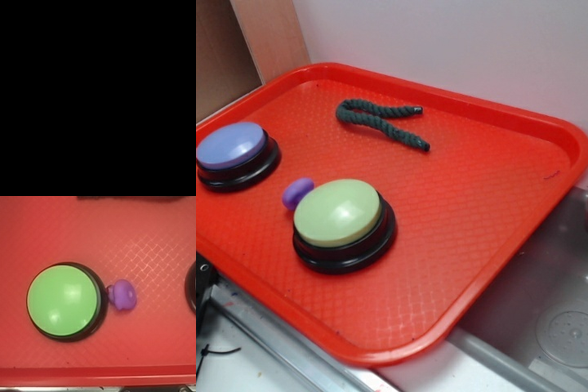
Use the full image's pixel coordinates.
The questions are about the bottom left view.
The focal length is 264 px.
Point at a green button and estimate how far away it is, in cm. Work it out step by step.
Pixel: (66, 302)
Endpoints: (37, 326), (87, 275)
Apparent size = sqrt((87 - 37)**2 + (326 - 275)**2) = 71 px
True size ~ 7.1 cm
Distance = focal length * true size / apparent size = 264 * 7.1 / 71 = 26.4 cm
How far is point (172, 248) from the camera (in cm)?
30.4
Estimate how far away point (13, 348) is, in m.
0.289
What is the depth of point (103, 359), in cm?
29.1
